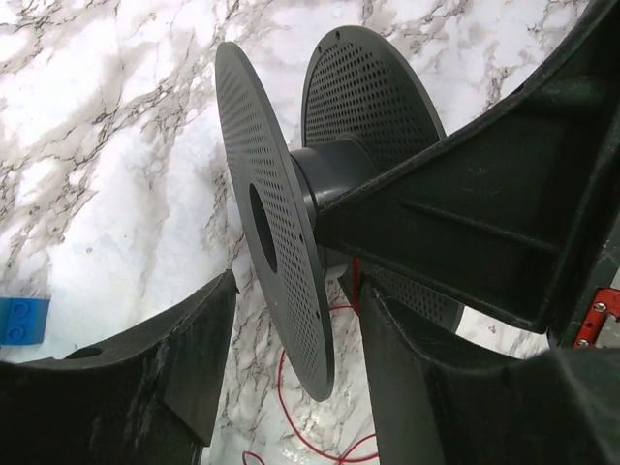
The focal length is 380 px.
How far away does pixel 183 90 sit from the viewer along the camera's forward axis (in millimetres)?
327

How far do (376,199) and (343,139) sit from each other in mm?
96

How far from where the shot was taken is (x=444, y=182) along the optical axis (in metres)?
0.118

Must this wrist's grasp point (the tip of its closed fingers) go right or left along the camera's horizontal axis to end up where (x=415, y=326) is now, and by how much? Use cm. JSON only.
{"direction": "right", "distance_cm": 3.2}

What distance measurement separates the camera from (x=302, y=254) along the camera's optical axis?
13.5 centimetres

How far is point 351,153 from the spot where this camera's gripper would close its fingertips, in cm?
8.2

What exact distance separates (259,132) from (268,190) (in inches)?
0.92

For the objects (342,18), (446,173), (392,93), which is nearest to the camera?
(446,173)

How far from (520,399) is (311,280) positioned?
0.313ft

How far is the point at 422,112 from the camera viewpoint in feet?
0.511

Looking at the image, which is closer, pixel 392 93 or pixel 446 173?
pixel 446 173

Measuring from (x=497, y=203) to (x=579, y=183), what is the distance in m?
0.021

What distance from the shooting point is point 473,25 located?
1.340ft

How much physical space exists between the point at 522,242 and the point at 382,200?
0.146 feet

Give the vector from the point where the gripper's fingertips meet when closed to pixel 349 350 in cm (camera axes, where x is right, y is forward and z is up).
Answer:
(3.8, 17.9, -7.9)

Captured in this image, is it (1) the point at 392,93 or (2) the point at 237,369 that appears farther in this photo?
(2) the point at 237,369

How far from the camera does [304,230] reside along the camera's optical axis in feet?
0.424

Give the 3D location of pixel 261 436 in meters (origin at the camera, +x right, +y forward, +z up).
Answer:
(-0.041, 0.302, -0.160)

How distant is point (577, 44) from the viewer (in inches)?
3.44

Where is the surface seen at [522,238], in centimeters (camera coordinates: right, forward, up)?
(5.9, 10.6, 0.0)

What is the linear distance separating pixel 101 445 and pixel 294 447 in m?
0.282

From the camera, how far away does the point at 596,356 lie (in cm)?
3.4

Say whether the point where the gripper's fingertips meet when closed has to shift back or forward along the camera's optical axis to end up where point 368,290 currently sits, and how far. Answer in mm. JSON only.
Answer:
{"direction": "back", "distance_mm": 20}

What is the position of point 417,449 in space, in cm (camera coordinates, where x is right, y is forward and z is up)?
(2.0, 7.3, -4.1)

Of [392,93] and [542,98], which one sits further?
[392,93]

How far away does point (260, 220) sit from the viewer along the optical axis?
212 mm

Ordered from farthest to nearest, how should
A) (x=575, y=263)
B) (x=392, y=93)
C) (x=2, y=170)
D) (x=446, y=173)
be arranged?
(x=2, y=170)
(x=392, y=93)
(x=446, y=173)
(x=575, y=263)
